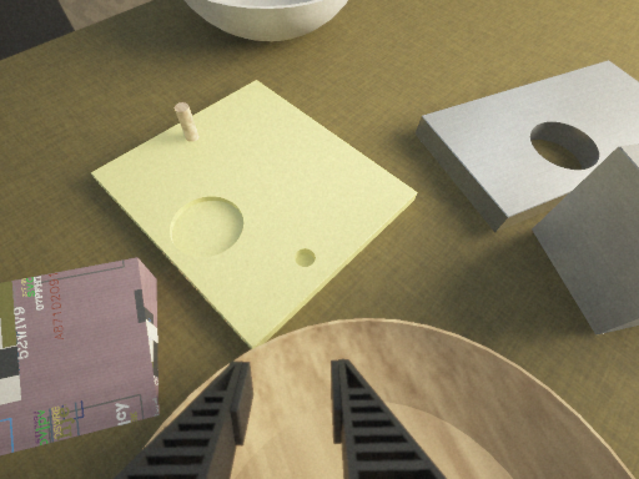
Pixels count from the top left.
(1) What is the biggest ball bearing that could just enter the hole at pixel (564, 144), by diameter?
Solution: 4.3 cm.
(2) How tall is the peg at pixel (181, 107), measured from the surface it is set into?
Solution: 2.3 cm.
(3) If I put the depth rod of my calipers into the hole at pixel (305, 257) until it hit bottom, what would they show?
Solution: 0.6 cm.
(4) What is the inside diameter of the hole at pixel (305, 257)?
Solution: 1.1 cm.
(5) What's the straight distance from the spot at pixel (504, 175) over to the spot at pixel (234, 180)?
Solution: 16.3 cm.
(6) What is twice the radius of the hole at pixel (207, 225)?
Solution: 4.0 cm.
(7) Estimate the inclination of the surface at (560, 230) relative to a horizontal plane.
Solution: 90°.
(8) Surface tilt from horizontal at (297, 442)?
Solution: 0°.
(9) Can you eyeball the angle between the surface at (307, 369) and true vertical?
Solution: 59°.
